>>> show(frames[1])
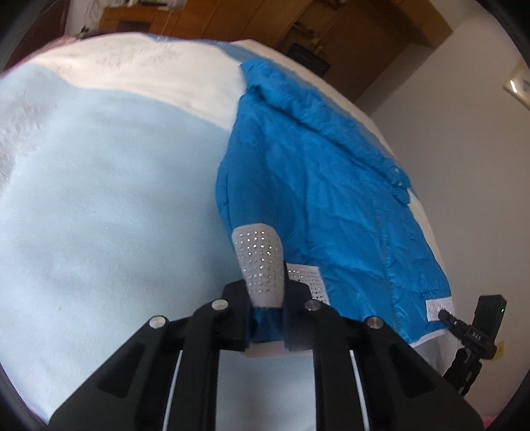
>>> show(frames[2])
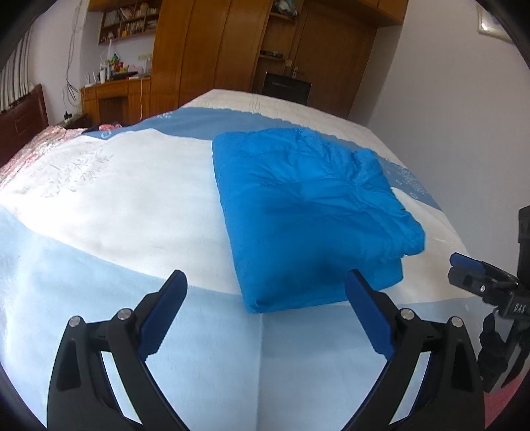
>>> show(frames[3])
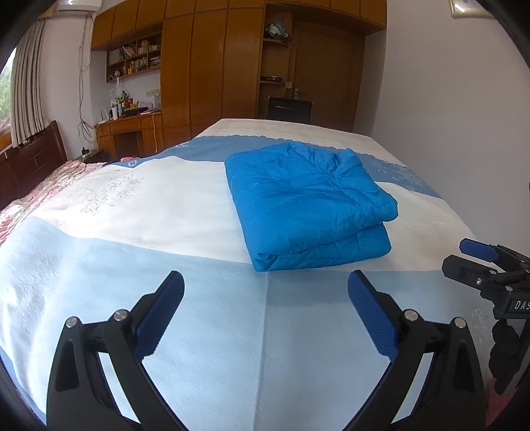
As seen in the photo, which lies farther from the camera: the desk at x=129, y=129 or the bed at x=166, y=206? The desk.
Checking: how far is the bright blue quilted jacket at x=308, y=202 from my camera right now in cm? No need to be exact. 23 cm.
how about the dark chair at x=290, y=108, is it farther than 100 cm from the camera Yes.
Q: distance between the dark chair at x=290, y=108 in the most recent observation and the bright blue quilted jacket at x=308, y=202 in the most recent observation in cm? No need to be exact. 171 cm.
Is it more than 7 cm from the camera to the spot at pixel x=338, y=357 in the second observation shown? Yes.
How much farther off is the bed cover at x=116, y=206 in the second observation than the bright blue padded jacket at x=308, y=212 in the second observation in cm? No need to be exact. 5 cm.
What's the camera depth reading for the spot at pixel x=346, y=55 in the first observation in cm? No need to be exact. 167 cm.
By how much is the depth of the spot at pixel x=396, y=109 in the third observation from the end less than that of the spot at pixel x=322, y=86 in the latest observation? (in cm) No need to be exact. 54 cm.
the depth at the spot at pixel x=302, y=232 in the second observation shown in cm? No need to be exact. 16 cm.
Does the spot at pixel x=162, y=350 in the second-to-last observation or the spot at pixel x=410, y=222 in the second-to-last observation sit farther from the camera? The spot at pixel x=410, y=222 in the second-to-last observation.
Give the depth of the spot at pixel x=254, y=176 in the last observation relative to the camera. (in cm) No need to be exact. 31 cm.
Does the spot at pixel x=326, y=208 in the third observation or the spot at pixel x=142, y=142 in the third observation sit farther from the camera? The spot at pixel x=142, y=142 in the third observation.
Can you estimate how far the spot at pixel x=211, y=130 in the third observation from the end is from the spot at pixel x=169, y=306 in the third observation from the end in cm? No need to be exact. 19 cm.
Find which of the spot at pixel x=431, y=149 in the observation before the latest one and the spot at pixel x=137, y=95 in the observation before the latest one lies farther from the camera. The spot at pixel x=137, y=95 in the observation before the latest one.
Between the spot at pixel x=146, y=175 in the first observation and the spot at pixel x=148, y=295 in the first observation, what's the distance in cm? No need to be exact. 10 cm.
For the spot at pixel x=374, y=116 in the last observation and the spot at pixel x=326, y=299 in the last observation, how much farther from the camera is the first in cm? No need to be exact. 149 cm.
